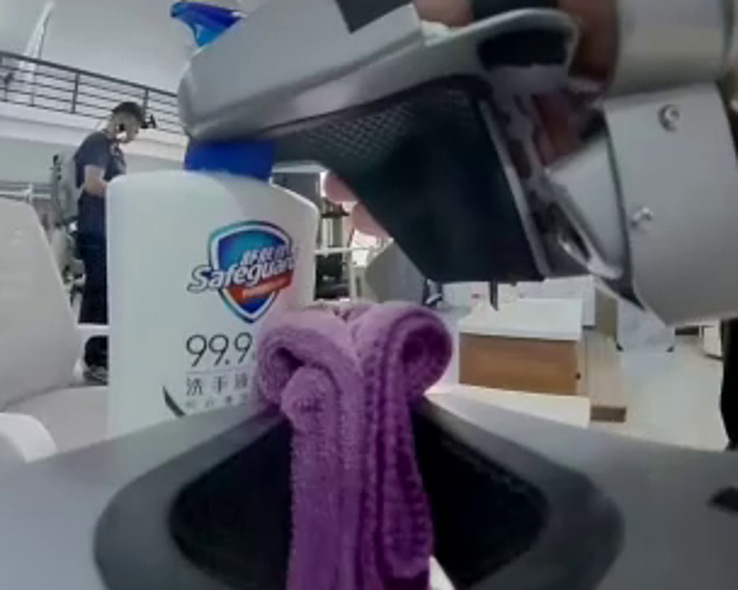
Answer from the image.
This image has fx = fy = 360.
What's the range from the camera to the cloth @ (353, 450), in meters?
0.074
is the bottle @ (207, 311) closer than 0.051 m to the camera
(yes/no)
no
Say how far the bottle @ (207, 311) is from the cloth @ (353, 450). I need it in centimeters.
7.0
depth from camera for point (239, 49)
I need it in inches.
3.5
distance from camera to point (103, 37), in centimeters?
393.6
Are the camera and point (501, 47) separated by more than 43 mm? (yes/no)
yes
